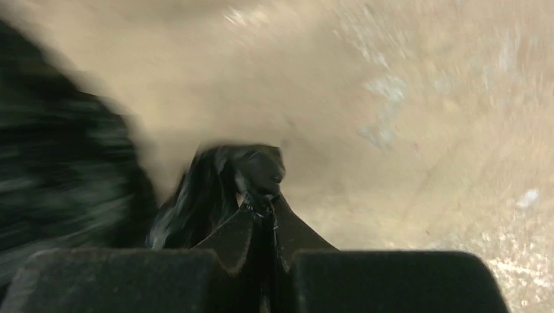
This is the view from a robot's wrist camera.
Which is farther away in this picture, the point at (308, 200) or the point at (524, 115)?
=> point at (308, 200)
At what distance from the camera does the point at (321, 124) appear in cm? A rough figure will do.
=> 30
What's the distance to the point at (304, 66) from the camera position in cm? A rough figure will do.
=> 31
